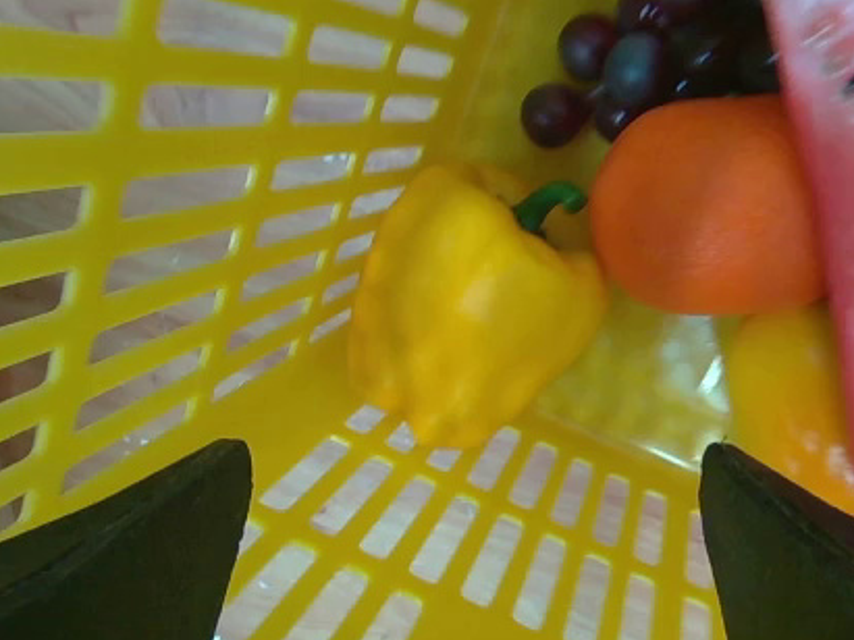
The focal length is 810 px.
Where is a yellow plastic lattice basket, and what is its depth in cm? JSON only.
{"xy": [119, 161], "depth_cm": 13.5}
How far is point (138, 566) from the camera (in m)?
0.105
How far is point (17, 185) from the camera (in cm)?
11.7
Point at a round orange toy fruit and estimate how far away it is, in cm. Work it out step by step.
Position in the image: (701, 212)
Edge pixels: (593, 228), (809, 193)
Apparent size = sqrt((809 - 593)^2 + (228 - 193)^2) = 219 px
Real size: about 5.8 cm
Distance = focal length * real size / apparent size = 810 * 5.8 / 219 = 21.5 cm
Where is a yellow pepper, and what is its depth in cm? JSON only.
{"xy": [468, 312], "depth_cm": 22.7}
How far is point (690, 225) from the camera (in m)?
0.207
